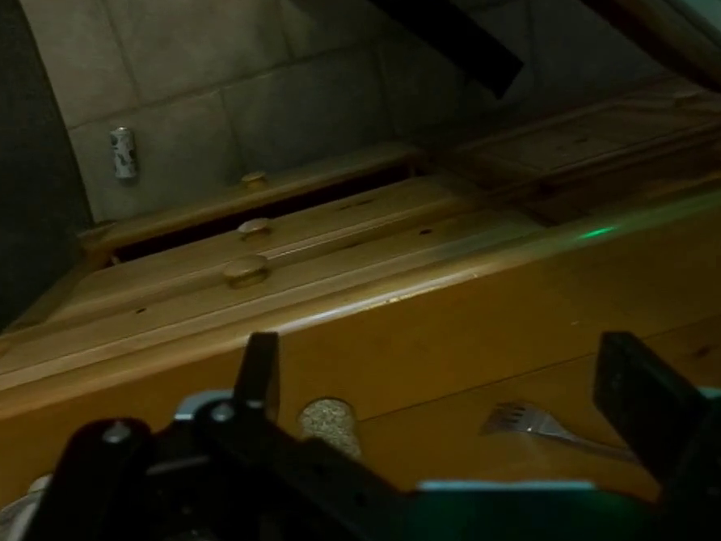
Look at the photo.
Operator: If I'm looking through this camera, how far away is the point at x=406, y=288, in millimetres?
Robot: Looks like 403 millimetres.
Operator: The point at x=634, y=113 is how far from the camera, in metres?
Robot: 0.966 metres from the camera.
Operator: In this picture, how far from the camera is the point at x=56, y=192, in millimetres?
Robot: Roughly 1166 millimetres from the viewpoint.
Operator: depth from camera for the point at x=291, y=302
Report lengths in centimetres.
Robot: Roughly 48.4 centimetres.
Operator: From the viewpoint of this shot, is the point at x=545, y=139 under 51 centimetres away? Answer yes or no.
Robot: no
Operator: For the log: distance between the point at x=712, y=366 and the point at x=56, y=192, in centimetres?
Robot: The distance is about 115.2 centimetres.
